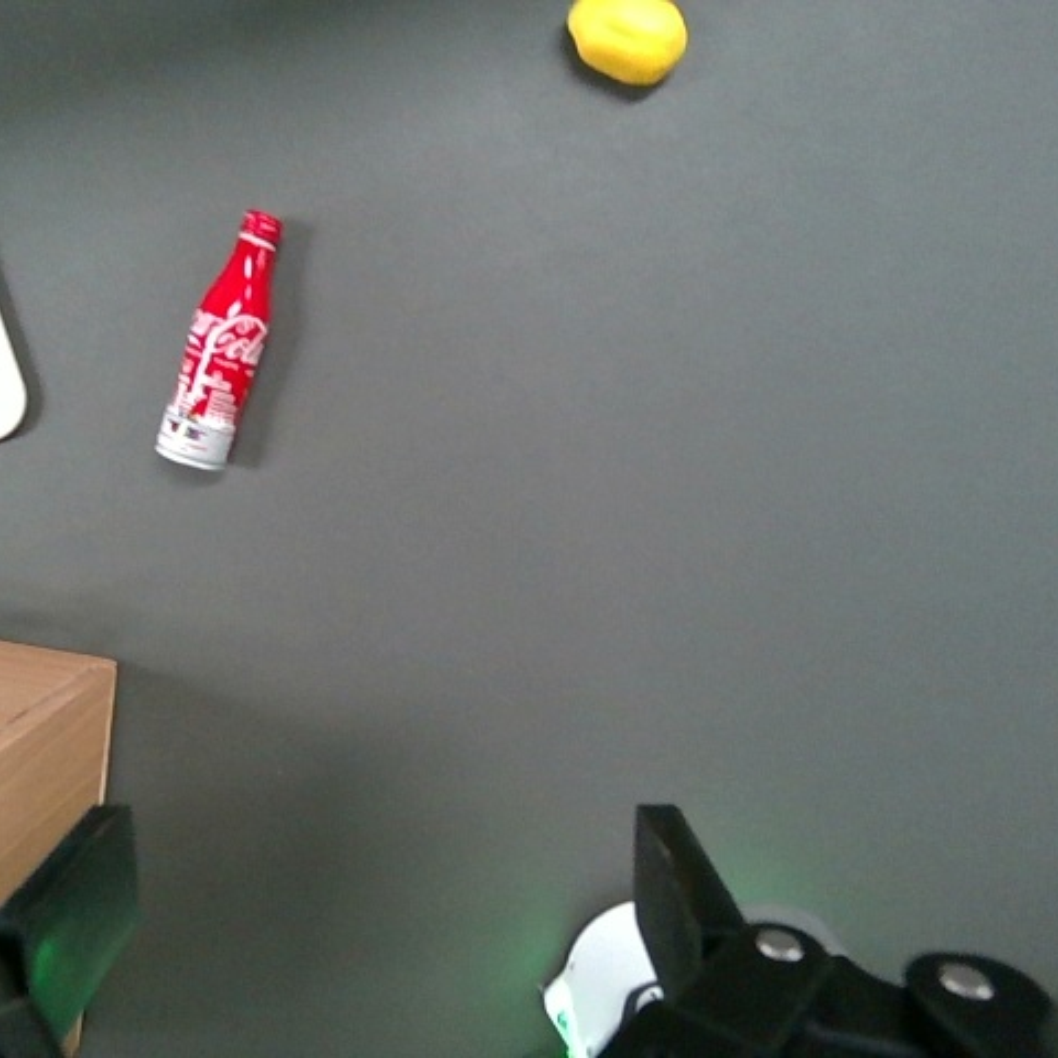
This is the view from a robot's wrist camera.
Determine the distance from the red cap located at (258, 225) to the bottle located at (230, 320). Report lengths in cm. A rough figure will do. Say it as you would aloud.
Seven centimetres
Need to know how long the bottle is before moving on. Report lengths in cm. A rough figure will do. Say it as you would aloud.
Nineteen centimetres
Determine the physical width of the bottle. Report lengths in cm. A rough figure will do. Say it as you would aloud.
Five centimetres
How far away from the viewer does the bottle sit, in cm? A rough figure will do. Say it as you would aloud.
Sixty-one centimetres
